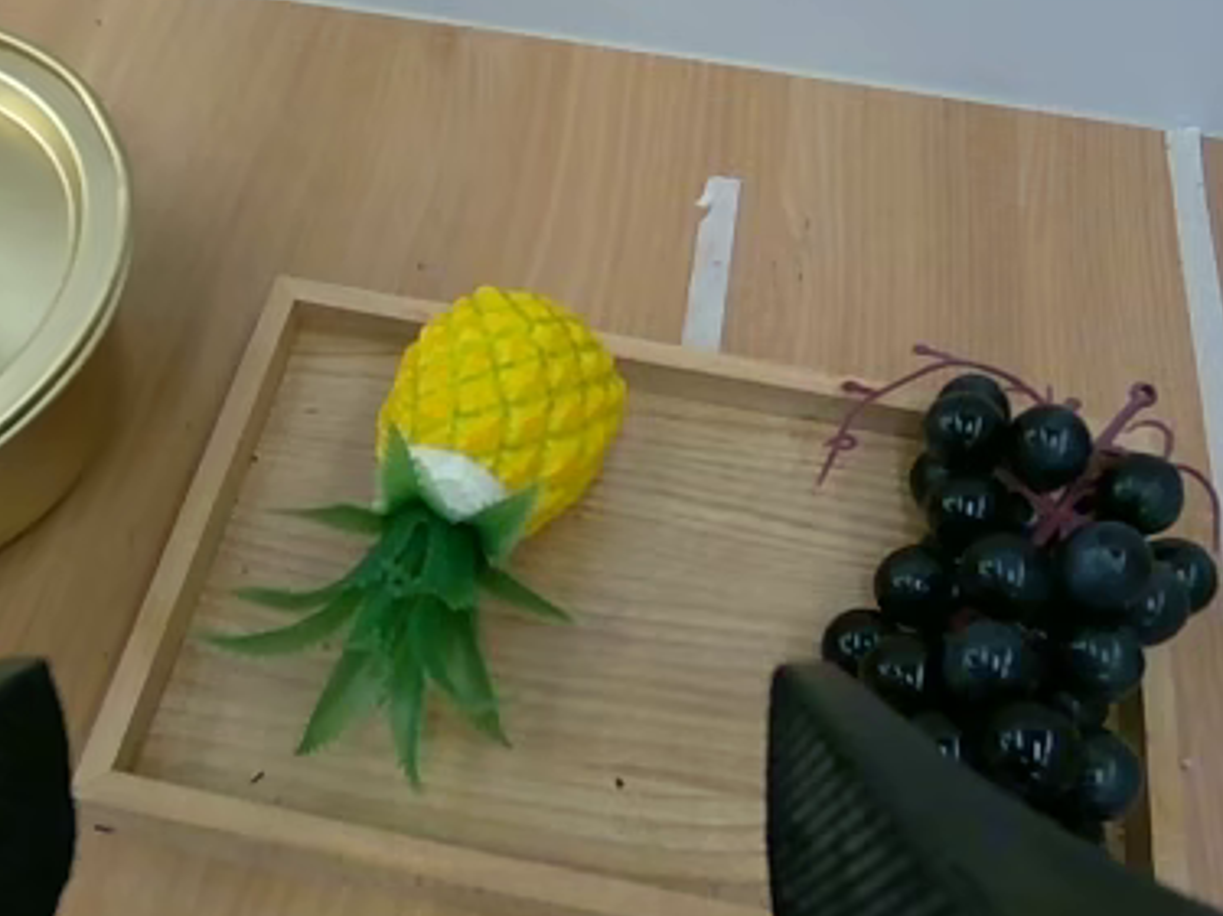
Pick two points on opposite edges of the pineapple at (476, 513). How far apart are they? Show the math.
Real span ≈ 12.2 cm
Opposite edges: (322, 745), (596, 336)
Span in pixels = √((596 - 322)² + (745 - 336)²) = 492 px
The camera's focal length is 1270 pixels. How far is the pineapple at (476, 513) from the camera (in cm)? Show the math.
Distance = focal length · real span / span in pixels = 1270 · 12.2 / 492 = 31.5 cm
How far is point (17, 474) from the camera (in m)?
0.33
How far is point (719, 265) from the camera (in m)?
0.42
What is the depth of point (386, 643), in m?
0.30
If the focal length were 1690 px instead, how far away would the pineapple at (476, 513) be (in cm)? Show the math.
Distance = focal length · real span / span in pixels = 1690 · 12.2 / 492 = 41.9 cm
